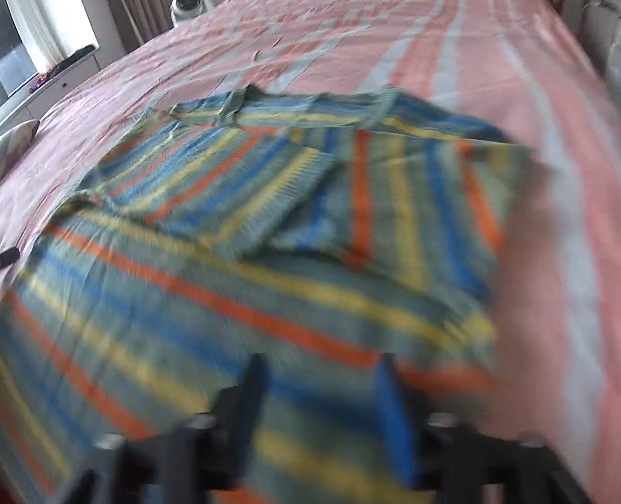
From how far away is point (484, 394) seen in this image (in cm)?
11.4

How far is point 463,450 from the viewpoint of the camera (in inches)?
2.28

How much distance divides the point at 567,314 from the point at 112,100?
70.4 centimetres

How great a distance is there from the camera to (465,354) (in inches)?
4.77

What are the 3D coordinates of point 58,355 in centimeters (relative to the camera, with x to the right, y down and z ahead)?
(-16.9, 6.3, 14.8)

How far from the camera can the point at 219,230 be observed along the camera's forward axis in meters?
0.19

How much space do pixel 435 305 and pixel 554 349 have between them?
73 mm

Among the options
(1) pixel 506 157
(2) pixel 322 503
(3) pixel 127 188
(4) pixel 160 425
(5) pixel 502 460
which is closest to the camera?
(5) pixel 502 460

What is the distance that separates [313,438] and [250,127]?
0.854 feet

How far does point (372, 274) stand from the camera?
0.512 feet

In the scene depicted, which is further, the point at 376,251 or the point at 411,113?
the point at 411,113

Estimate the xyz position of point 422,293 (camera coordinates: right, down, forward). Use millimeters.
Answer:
(55, 20, 145)

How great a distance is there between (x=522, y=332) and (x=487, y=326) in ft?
0.08

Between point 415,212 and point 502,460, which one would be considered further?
point 415,212

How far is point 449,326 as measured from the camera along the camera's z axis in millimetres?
132

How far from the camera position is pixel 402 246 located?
0.16m

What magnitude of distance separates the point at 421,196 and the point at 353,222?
0.05 m

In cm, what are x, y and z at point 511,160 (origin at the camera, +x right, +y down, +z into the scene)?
(15.1, -7.4, 19.3)

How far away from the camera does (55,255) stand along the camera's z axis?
0.678ft

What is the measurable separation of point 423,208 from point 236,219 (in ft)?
0.38

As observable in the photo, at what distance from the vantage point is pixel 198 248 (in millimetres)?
182

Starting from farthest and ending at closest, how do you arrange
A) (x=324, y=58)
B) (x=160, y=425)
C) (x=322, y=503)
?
1. (x=324, y=58)
2. (x=160, y=425)
3. (x=322, y=503)

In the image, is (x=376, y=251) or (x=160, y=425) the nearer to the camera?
(x=160, y=425)
